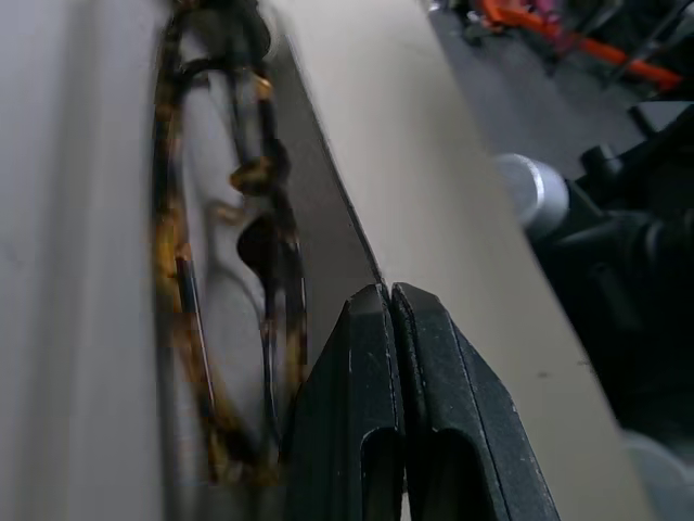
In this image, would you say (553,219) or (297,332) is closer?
(297,332)

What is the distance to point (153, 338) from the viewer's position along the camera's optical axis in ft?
0.336

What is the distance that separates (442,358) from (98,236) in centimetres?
9.5

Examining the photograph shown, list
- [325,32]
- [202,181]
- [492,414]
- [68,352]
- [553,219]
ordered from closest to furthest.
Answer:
[492,414] < [68,352] < [202,181] < [325,32] < [553,219]

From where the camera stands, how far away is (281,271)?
0.384ft

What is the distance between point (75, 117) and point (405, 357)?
123mm

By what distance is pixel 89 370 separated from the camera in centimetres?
9.7

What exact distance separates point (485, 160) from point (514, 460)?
0.157 metres

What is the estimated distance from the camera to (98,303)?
10.4cm

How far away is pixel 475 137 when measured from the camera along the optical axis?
0.643 ft

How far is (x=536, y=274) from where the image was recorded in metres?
0.167

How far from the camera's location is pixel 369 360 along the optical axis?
0.223 feet

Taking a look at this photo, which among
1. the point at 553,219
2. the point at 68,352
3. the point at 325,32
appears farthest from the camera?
the point at 553,219

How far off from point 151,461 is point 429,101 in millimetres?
178

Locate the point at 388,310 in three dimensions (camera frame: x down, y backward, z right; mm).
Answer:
(9, -84, 8)

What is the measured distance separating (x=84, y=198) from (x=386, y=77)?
136mm

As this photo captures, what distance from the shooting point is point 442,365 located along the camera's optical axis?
0.068 m

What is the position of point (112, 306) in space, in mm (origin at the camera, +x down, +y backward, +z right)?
(11, -104, -58)

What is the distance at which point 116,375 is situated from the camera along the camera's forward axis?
97mm

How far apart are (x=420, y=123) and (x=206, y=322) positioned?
130mm

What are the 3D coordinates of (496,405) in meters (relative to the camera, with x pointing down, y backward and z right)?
(0.021, -0.064, 0.022)

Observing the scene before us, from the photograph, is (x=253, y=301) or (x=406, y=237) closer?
(x=253, y=301)

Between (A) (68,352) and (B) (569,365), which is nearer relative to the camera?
(A) (68,352)
